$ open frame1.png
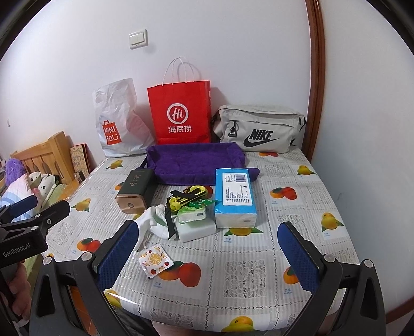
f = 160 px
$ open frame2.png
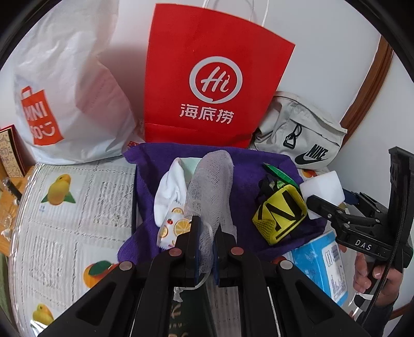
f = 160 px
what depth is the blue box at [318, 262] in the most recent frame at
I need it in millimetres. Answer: around 179 millimetres
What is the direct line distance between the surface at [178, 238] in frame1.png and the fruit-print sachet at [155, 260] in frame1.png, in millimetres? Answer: around 73 millimetres
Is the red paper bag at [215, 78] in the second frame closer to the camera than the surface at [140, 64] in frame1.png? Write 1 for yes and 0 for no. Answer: 1
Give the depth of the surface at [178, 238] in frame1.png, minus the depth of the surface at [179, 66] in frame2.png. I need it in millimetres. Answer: 142 millimetres
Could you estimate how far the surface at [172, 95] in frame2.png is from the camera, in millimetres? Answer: around 232 millimetres
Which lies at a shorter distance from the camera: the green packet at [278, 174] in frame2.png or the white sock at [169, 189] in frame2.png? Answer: the white sock
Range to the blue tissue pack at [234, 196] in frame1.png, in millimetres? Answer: around 358 millimetres
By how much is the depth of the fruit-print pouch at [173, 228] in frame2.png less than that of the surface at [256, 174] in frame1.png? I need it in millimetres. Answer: 292 millimetres
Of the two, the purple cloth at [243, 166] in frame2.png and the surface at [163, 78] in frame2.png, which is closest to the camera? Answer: the surface at [163, 78] in frame2.png
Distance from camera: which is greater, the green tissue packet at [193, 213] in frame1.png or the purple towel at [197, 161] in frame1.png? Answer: the purple towel
